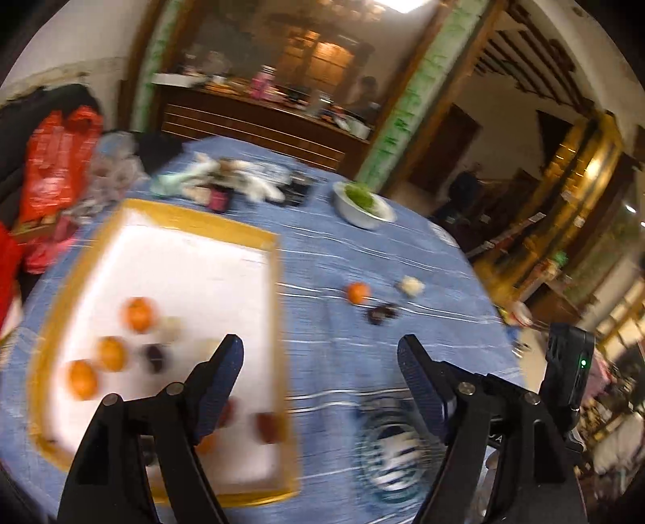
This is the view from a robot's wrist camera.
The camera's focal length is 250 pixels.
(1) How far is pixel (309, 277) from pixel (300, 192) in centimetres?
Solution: 21.2
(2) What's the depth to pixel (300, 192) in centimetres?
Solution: 48.7
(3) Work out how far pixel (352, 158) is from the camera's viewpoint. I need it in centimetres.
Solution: 120.3
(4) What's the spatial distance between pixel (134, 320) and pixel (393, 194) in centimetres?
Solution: 148.5
